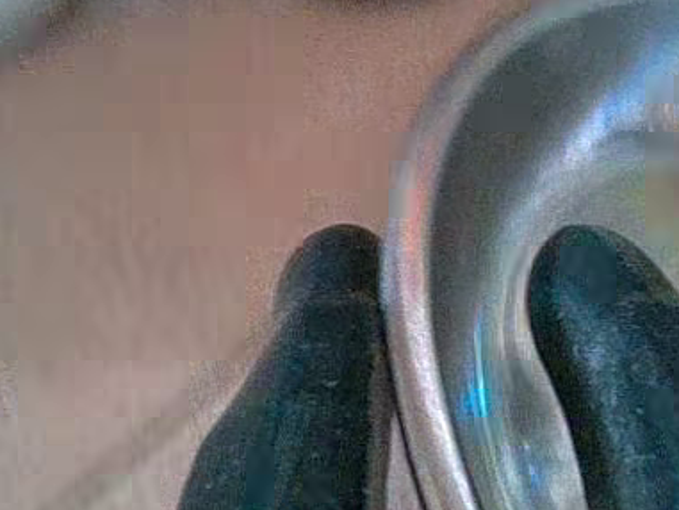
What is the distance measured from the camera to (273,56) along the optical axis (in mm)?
187

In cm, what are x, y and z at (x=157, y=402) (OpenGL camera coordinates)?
(-3.1, -2.5, -12.8)

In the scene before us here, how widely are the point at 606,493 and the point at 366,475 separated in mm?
21

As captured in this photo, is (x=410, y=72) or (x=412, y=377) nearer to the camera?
(x=412, y=377)

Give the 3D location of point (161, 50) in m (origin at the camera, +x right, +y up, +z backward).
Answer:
(-0.045, 0.052, -0.186)

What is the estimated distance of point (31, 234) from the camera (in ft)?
0.490

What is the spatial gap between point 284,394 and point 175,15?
0.153 meters

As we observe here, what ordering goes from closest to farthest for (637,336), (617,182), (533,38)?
1. (637,336)
2. (533,38)
3. (617,182)

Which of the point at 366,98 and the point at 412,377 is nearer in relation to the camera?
the point at 412,377

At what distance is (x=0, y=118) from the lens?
0.169 m

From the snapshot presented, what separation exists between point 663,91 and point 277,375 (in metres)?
0.126

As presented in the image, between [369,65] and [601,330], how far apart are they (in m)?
0.128

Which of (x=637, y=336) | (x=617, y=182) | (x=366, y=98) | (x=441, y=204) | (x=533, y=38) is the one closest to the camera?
(x=637, y=336)

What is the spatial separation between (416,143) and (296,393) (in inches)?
2.10

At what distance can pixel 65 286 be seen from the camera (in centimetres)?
14.2

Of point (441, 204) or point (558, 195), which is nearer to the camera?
point (441, 204)

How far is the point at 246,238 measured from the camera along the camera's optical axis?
5.92 inches

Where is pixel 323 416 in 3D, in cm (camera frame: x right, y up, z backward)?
(-0.1, -1.4, -6.5)

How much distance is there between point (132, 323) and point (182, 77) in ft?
0.232

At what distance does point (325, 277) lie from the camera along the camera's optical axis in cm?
8.6

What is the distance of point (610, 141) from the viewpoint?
6.10 inches

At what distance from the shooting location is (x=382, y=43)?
19.1 centimetres

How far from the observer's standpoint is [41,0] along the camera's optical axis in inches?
6.85
